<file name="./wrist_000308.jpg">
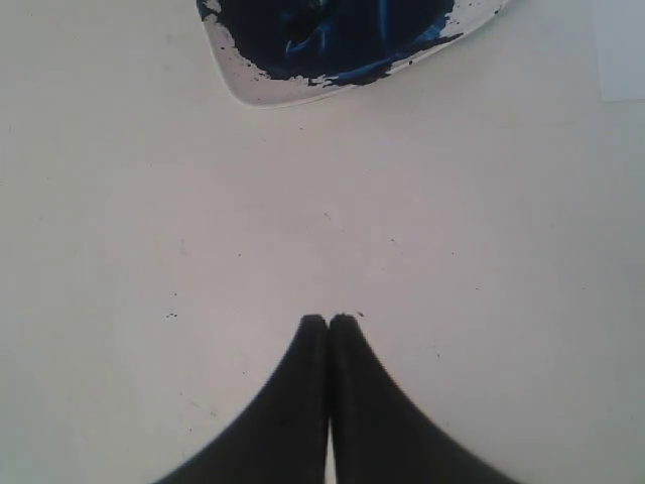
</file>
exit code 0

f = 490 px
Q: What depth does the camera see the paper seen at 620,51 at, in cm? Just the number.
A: 35.5
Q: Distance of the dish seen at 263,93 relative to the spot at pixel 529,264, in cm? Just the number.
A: 23.5
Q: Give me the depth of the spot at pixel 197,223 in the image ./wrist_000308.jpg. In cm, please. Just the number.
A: 40.3
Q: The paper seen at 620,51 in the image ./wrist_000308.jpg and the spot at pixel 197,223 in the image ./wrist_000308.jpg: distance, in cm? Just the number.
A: 33.9
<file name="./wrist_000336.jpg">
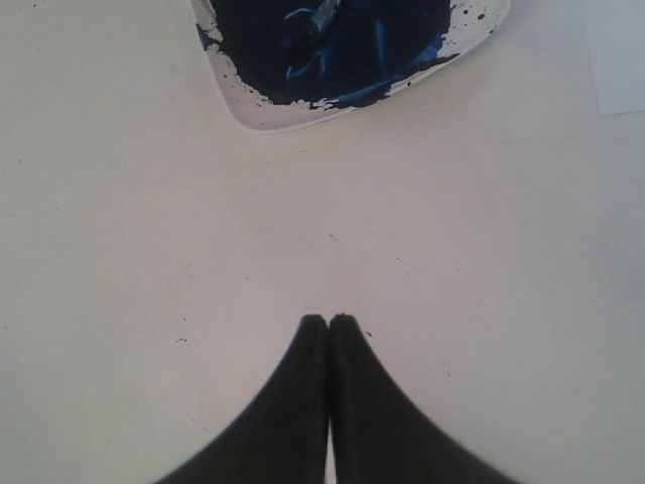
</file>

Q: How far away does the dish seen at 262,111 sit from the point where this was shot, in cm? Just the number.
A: 40.6
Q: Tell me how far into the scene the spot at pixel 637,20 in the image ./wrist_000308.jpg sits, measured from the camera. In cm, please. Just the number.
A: 35.5
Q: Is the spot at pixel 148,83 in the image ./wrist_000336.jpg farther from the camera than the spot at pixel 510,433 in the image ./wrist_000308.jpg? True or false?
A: true
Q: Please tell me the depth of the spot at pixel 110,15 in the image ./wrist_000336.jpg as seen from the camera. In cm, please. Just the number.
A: 47.8
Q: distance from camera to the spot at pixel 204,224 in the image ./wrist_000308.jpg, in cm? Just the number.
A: 40.1
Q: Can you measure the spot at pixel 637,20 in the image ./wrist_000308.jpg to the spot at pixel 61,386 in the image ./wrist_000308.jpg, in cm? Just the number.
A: 51.4
